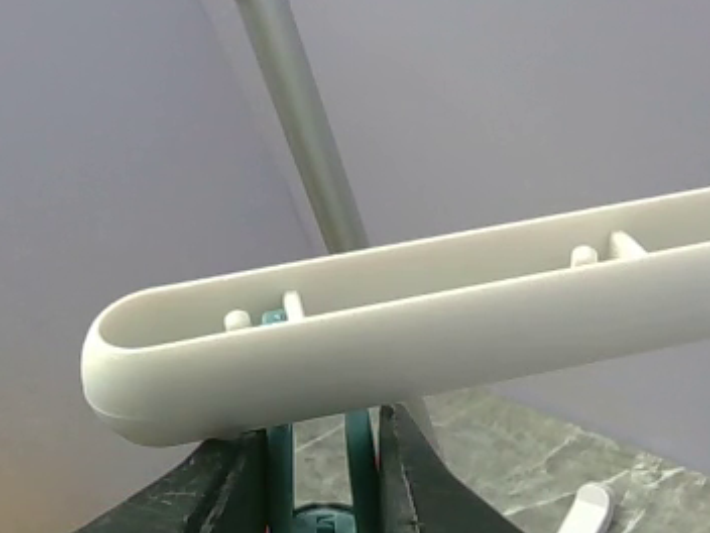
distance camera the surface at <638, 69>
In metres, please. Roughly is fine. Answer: Roughly 0.51 m.
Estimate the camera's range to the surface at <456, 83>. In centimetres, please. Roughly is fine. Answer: Roughly 64 cm.
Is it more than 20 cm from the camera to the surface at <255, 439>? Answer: No.
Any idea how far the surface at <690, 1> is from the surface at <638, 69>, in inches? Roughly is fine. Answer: Roughly 2 in.
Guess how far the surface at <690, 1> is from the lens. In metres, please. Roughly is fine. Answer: Roughly 0.46 m.
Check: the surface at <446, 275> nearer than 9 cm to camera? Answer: No.
